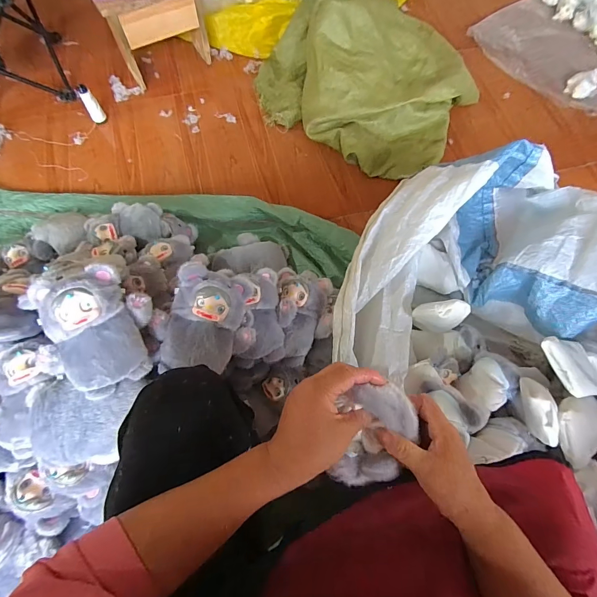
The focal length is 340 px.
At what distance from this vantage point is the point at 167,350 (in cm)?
54.8

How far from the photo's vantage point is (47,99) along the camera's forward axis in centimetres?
105.9

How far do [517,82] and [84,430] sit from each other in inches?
59.01

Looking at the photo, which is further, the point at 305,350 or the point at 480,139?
the point at 480,139

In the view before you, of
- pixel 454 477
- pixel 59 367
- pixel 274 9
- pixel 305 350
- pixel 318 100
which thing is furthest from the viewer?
pixel 274 9

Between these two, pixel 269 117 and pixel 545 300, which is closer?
pixel 545 300

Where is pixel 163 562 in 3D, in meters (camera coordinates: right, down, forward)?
(-0.113, 0.222, 0.286)

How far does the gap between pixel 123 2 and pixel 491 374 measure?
1252 mm

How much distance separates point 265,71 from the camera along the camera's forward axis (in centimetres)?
113.4

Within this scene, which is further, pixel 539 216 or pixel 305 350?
pixel 539 216

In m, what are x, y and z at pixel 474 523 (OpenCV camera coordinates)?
(0.165, 0.211, 0.319)

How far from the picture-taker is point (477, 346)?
2.387 feet

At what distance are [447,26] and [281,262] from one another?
1.161 m

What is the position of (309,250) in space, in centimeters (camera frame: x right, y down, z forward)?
(2.9, -12.6, 88.2)

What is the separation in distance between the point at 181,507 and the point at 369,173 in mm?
930

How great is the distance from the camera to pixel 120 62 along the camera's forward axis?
1180 mm

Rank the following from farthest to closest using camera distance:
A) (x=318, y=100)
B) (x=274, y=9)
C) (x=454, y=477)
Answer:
1. (x=274, y=9)
2. (x=318, y=100)
3. (x=454, y=477)

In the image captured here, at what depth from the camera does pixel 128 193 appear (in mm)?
967

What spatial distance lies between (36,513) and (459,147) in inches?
51.33

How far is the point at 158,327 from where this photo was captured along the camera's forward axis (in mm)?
558

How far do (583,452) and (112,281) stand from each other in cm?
84.1

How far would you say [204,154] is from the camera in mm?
1021

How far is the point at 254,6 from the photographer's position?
3.584ft
